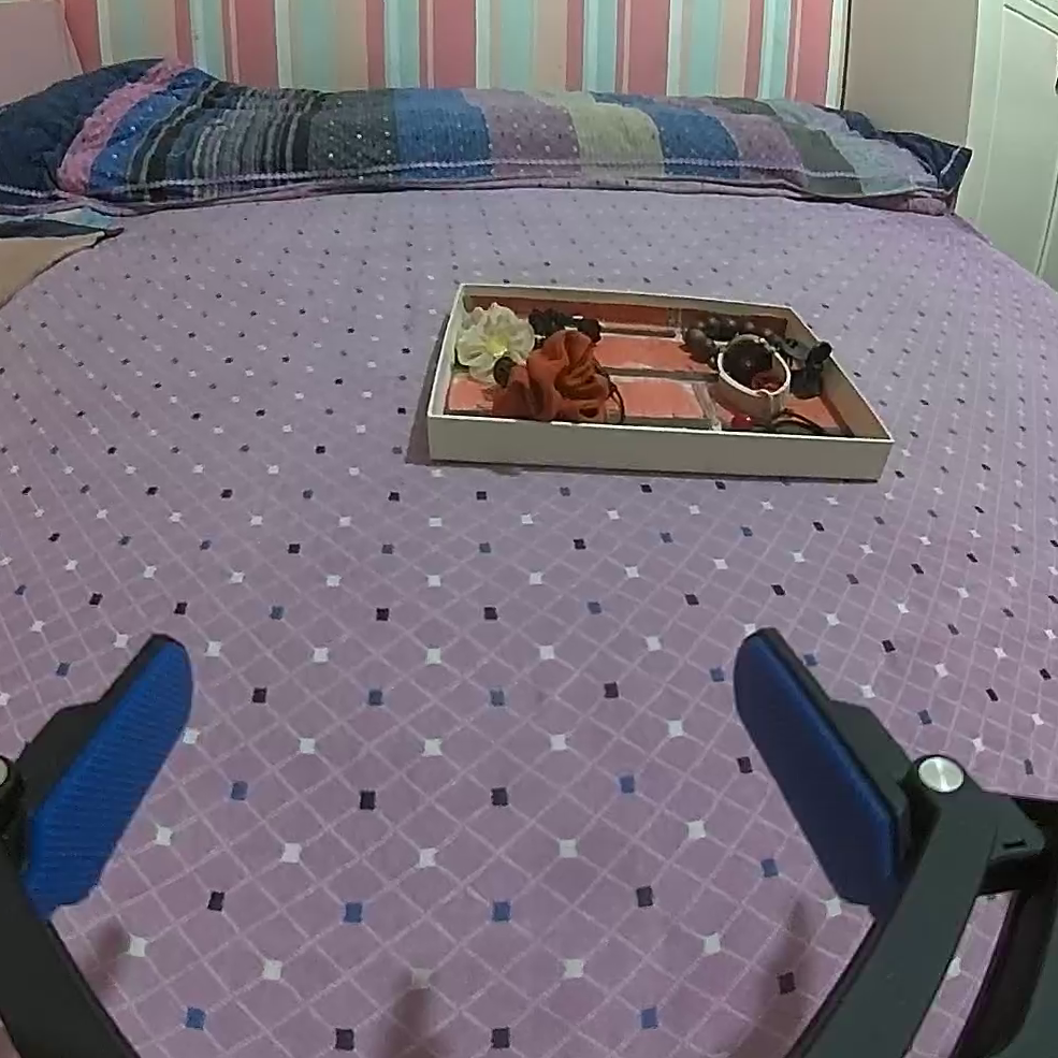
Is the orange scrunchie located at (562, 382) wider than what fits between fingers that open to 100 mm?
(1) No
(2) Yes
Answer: (1)
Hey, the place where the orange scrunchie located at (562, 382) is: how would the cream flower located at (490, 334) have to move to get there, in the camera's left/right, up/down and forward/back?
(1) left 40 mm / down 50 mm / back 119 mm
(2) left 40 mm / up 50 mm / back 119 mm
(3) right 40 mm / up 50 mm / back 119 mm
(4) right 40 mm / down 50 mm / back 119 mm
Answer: (4)
